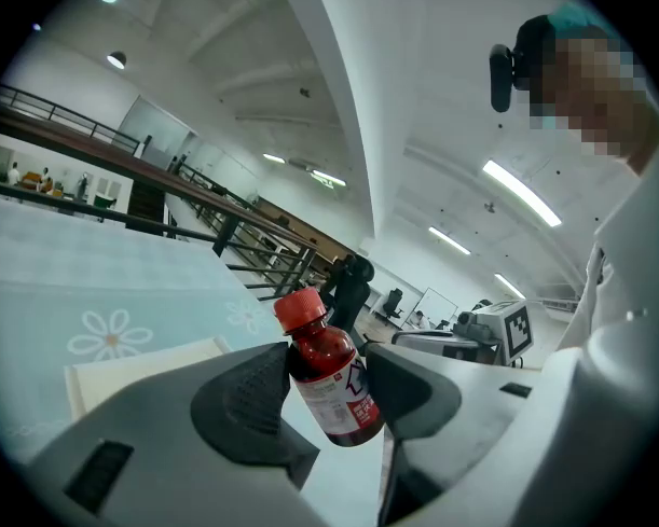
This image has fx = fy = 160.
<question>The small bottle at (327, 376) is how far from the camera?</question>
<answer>roughly 0.08 m</answer>
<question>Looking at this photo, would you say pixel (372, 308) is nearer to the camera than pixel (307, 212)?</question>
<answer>yes</answer>
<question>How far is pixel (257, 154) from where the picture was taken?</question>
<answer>roughly 5.66 m</answer>
